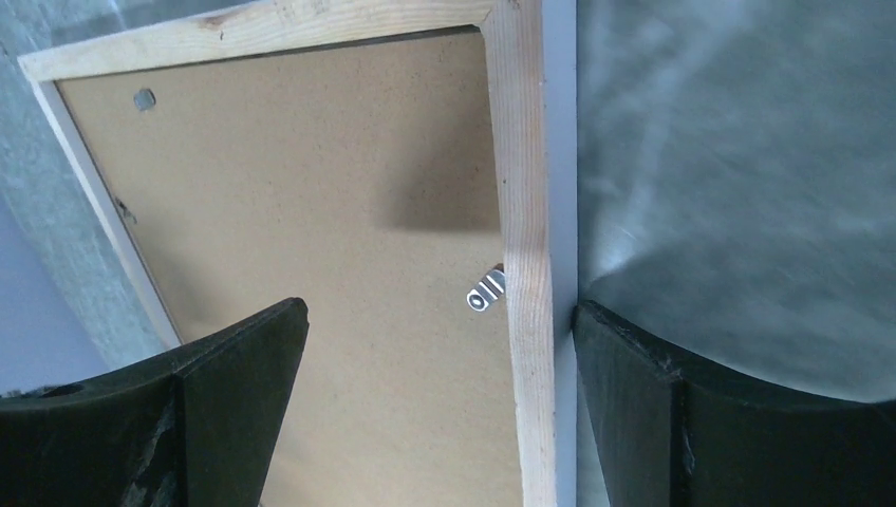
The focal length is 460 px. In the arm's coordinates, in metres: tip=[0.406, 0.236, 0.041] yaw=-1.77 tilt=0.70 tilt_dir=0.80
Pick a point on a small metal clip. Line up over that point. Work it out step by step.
Small metal clip: pixel (486, 290)
Spot straight below the gripper: (476, 278)
Error right in the image ≈ 0.005 m
Error up in the image ≈ -0.003 m
Image right, in the arm's axes = (cos(yaw), sin(yaw)) = (cos(-1.77), sin(-1.77)) = (-0.198, -0.980)
Image up, in the arm's axes = (-sin(yaw), cos(yaw)) = (0.980, -0.198)
Move = error right × image right + error up × image up = 0.005 × (-0.198, -0.980) + (-0.003) × (0.980, -0.198) = (-0.004, -0.004) m
New position = tip + move = (0.406, 0.236) + (-0.004, -0.004) = (0.402, 0.232) m
Length of the move = √((-0.004)² + (-0.004)²) = 0.006 m
Lined up before moving (within 0.02 m)? 0.006 < 0.02, so yes
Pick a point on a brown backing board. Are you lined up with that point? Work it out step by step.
Brown backing board: pixel (300, 173)
Spot straight below the gripper: (476, 278)
Error right in the image ≈ -0.088 m
Error up in the image ≈ 0.023 m
Image right, in the arm's axes = (cos(yaw), sin(yaw)) = (cos(-1.77), sin(-1.77)) = (-0.198, -0.980)
Image up, in the arm's axes = (-sin(yaw), cos(yaw)) = (0.980, -0.198)
Move = error right × image right + error up × image up = -0.088 × (-0.198, -0.980) + 0.023 × (0.980, -0.198) = (0.040, 0.082) m
New position = tip + move = (0.406, 0.236) + (0.040, 0.082) = (0.446, 0.318) m
Length of the move = √(0.040² + 0.082²) = 0.091 m
Lined up (within 0.02 m)? 0.091 ≥ 0.02, so no
